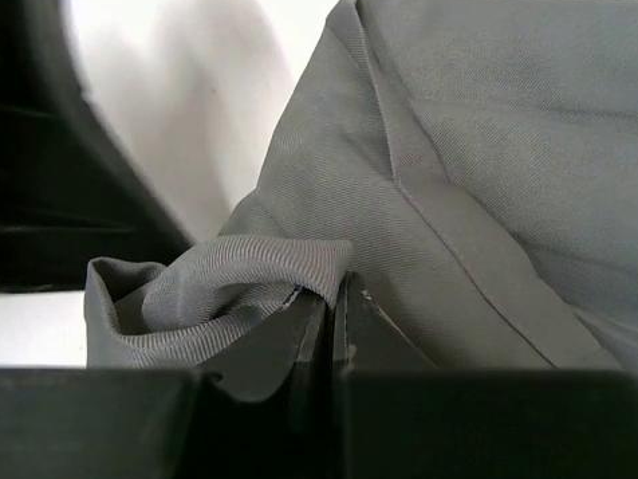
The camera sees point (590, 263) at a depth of 18.3 cm.
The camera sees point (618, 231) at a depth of 17.7 cm.
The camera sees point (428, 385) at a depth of 3.3 cm.
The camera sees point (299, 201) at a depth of 21.4 cm.
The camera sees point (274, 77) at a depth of 25.9 cm.
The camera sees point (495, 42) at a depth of 19.7 cm.
